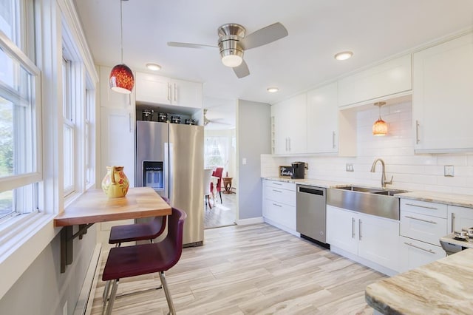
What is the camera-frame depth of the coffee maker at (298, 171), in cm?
393.0
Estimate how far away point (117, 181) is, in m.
1.555
